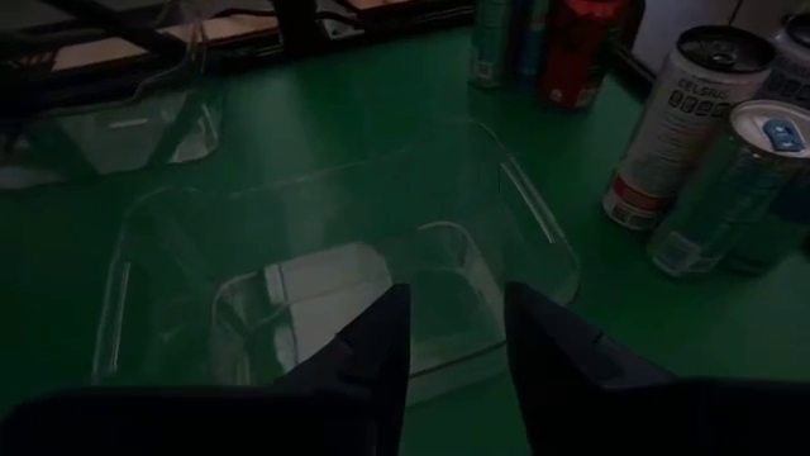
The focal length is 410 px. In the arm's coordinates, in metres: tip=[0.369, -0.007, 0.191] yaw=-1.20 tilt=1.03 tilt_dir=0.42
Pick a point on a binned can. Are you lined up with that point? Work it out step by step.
Binned can: pixel (715, 71)
Going straight down, the gripper lands at: (448, 449)
Offset right in the picture ≈ 0.171 m
Offset up in the picture ≈ 0.176 m
Picture right, in the arm's axes = (cos(yaw), sin(yaw)) = (cos(-1.20), sin(-1.20)) = (0.362, -0.932)
Picture up, in the arm's axes = (-sin(yaw), cos(yaw)) = (0.932, 0.362)
Move = offset right × picture right + offset up × picture up = 0.171 × (0.362, -0.932) + 0.176 × (0.932, 0.362) = (0.226, -0.096) m
New position = tip + move = (0.369, -0.007) + (0.226, -0.096) = (0.595, -0.103) m
Length of the move = √(0.226² + (-0.096)²) = 0.246 m
Lined up (within 0.02 m)? 0.246 ≥ 0.02, so no
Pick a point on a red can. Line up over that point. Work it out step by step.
Red can: pixel (586, 19)
Going straight down, the gripper lands at: (448, 449)
Offset right in the picture ≈ 0.148 m
Offset up in the picture ≈ 0.338 m
Picture right, in the arm's axes = (cos(yaw), sin(yaw)) = (cos(-1.20), sin(-1.20)) = (0.362, -0.932)
Picture up, in the arm's axes = (-sin(yaw), cos(yaw)) = (0.932, 0.362)
Move = offset right × picture right + offset up × picture up = 0.148 × (0.362, -0.932) + 0.338 × (0.932, 0.362) = (0.369, -0.016) m
New position = tip + move = (0.369, -0.007) + (0.369, -0.016) = (0.738, -0.023) m
Length of the move = √(0.369² + (-0.016)²) = 0.369 m
Lined up before the move (within 0.02 m)? 0.369 ≥ 0.02, so no
